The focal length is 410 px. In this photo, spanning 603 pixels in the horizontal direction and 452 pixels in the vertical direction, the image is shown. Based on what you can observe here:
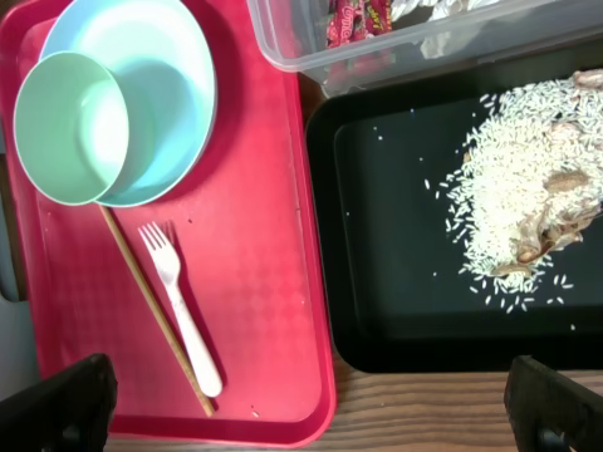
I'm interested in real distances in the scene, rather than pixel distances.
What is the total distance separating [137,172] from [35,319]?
19.9 centimetres

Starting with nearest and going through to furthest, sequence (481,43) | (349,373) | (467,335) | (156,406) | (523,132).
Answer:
(481,43), (523,132), (467,335), (349,373), (156,406)

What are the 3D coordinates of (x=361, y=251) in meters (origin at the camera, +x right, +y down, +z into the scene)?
(0.045, 0.019, 0.306)

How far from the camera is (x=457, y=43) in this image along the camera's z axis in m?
0.231

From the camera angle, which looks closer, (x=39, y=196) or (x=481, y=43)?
(x=481, y=43)

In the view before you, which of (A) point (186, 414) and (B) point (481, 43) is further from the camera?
(A) point (186, 414)

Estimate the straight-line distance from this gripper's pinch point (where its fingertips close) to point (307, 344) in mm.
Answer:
239

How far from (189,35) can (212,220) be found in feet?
0.489

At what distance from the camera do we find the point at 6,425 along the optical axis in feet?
0.208

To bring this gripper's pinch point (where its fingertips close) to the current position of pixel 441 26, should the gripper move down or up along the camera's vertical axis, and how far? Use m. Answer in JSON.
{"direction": "up", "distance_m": 0.125}

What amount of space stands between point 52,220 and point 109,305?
10.3cm

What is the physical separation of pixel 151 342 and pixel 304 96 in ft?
0.841

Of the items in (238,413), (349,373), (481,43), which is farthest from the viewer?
(238,413)

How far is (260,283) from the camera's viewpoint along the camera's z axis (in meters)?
0.334

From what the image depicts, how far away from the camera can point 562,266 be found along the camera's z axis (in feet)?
0.864

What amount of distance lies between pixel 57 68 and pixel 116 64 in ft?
0.156

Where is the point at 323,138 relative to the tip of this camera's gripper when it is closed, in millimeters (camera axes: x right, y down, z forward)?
(14, -97, 195)

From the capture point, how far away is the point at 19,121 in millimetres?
339

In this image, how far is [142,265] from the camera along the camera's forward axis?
1.215 ft

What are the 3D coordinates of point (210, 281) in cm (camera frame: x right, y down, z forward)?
(-7.7, 4.8, 34.9)

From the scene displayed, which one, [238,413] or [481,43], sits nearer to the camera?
[481,43]

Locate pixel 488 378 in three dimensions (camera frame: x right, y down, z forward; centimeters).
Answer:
(13.3, 10.9, 28.6)

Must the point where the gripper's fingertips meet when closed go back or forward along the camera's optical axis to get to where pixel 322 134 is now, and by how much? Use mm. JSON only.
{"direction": "forward", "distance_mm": 193}

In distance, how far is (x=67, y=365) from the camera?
1.347 ft

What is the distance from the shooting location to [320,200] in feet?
0.925

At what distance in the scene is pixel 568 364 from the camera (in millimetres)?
244

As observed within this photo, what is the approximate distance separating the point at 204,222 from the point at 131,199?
6.7 cm
